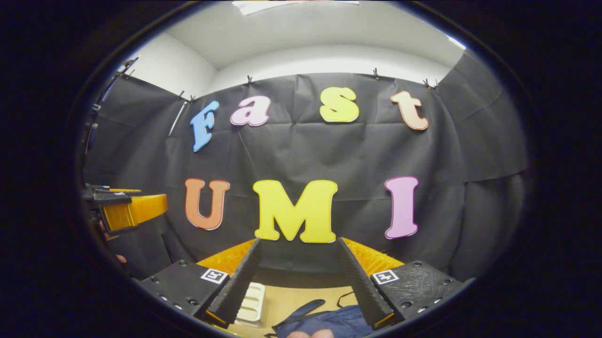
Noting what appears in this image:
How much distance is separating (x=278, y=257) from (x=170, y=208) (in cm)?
65.6

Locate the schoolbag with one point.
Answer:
(324, 318)

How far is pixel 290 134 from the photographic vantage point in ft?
2.264

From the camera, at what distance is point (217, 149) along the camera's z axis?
0.729m

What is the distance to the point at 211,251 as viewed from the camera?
637 millimetres

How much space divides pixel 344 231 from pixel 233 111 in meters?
0.923

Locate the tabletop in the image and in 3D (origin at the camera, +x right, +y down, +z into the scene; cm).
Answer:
(292,295), at (-2.8, 63.1, 56.7)

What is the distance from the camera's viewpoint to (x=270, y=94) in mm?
768

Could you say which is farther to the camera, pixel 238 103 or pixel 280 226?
pixel 238 103

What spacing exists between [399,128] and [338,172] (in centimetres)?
42.1

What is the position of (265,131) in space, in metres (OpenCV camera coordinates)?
(-0.160, -0.290, 0.709)

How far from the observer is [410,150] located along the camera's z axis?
1.921 ft

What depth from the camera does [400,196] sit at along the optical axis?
0.559m

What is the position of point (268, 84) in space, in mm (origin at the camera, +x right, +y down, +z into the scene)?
(-183, -714, 778)

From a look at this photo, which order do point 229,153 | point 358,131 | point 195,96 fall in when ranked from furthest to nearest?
point 195,96, point 229,153, point 358,131

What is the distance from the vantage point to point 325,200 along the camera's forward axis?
0.609m

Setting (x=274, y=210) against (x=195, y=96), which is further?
(x=195, y=96)

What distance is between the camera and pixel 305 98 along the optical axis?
0.707m

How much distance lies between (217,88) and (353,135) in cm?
152.9
